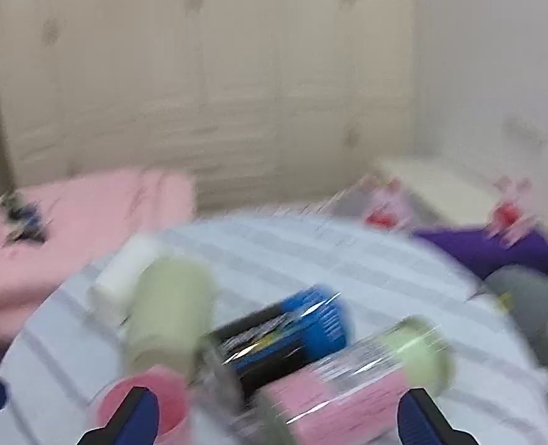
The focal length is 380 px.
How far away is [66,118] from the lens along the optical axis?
1879 millimetres

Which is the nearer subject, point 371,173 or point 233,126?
point 233,126

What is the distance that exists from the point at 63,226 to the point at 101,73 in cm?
114.6

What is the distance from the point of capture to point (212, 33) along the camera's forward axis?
183.6cm

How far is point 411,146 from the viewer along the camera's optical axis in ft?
7.24

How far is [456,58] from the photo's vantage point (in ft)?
5.20

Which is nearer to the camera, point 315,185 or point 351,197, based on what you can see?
point 351,197

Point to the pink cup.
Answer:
(167, 429)

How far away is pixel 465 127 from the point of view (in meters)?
1.61

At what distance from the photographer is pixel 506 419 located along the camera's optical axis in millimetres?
233

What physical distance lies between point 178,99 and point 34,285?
1.40m

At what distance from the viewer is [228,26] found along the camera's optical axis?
1.83 m

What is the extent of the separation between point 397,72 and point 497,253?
1565mm

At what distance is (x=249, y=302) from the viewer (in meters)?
0.40

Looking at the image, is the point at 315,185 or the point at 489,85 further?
the point at 315,185

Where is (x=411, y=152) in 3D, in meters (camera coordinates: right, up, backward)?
(0.824, 0.452, -2.220)

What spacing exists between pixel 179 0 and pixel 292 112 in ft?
2.91

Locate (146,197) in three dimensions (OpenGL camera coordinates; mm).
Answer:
(-465, 105, -1358)
